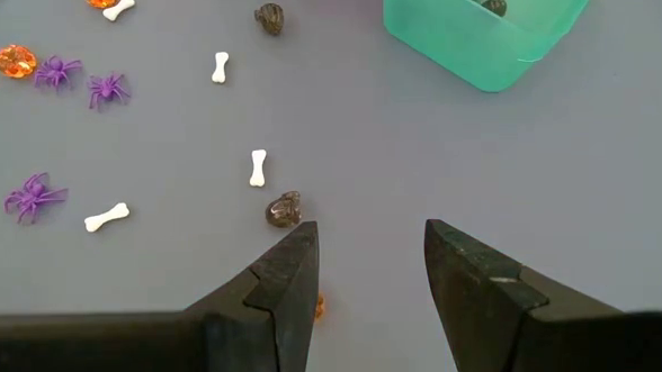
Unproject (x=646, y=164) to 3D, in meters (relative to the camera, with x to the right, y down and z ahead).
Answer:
(0.217, -0.015, 0.246)

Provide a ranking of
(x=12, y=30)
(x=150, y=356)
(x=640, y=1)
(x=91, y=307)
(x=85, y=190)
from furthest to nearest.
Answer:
(x=640, y=1) > (x=12, y=30) > (x=85, y=190) > (x=91, y=307) > (x=150, y=356)

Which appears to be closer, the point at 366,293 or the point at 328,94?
the point at 366,293

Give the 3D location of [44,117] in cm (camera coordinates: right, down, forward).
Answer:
(-19.6, -4.7, 24.9)

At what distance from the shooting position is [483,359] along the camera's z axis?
2.85 inches

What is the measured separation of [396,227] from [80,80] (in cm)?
24.5

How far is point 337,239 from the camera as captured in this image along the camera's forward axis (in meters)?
0.222

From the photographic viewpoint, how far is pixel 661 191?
23.9 centimetres

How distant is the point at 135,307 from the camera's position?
20.6cm

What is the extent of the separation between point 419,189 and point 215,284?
0.137 m

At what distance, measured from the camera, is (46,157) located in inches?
9.38

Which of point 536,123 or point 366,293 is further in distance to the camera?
point 536,123

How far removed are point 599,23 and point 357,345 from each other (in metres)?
0.317

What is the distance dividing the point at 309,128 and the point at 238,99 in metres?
0.056

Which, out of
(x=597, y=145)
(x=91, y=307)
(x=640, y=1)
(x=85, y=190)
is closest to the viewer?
(x=91, y=307)

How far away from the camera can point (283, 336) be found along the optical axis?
66 mm

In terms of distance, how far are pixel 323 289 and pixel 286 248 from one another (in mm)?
134

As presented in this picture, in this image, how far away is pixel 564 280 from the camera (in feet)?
0.709

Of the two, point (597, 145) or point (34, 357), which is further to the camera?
point (597, 145)

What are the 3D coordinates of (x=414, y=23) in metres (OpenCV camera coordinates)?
(0.059, -0.114, 0.253)

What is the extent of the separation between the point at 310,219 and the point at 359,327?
69 mm

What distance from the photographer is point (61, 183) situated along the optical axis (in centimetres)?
23.2

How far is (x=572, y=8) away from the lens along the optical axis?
0.786 ft
